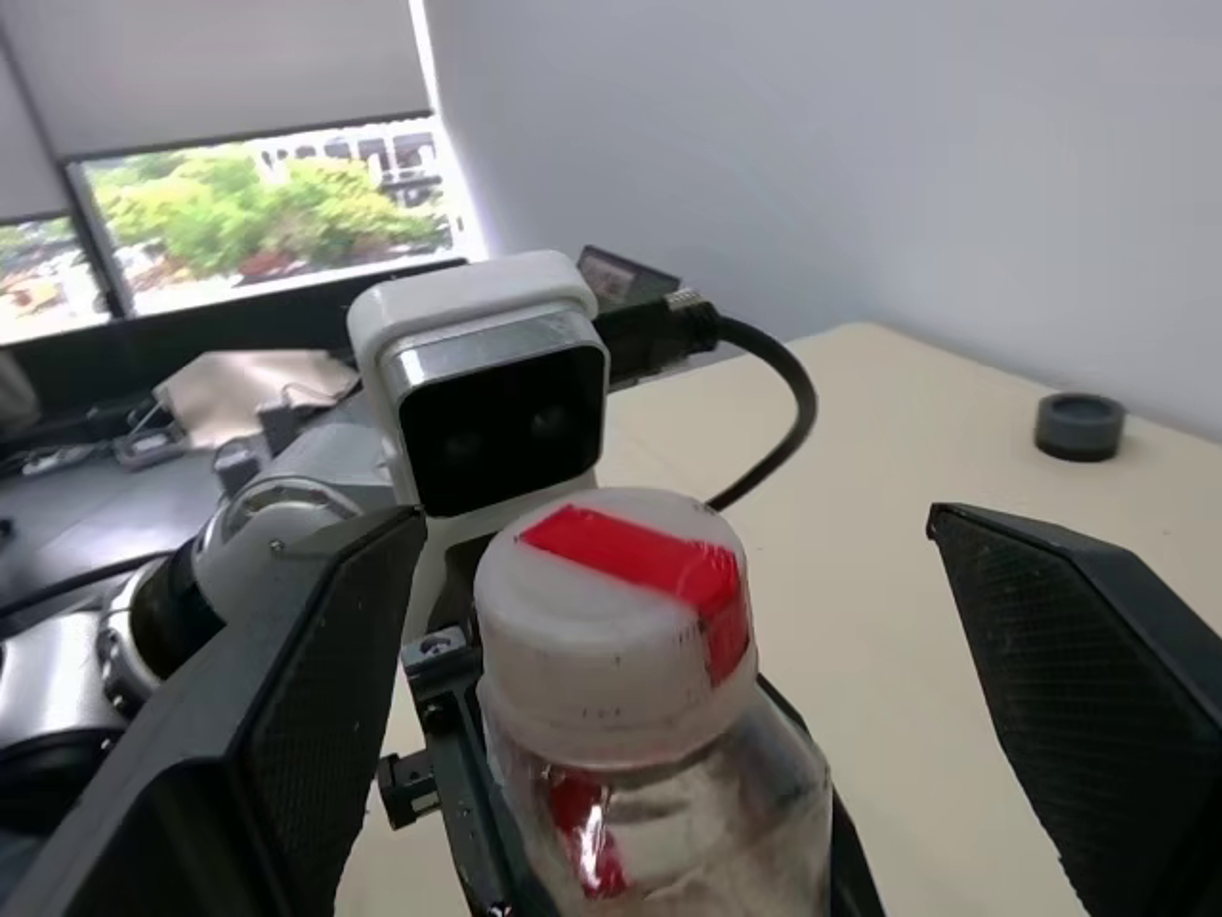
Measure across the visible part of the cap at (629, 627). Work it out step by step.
True span ≈ 3.2 cm
Endpoints: (481, 634), (748, 623)
Span in the image = √((748 − 481)² + (634 − 623)²) = 267 px
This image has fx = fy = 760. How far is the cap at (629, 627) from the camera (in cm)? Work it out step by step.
Depth = focal length × true span / span in the image = 760 × 3.2 / 267 = 9.1 cm
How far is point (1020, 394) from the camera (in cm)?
72.8
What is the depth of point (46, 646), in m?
0.30
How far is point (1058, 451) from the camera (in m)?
0.62
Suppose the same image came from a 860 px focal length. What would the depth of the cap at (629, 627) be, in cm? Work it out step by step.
Depth = focal length × true span / span in the image = 860 × 3.2 / 267 = 10.3 cm
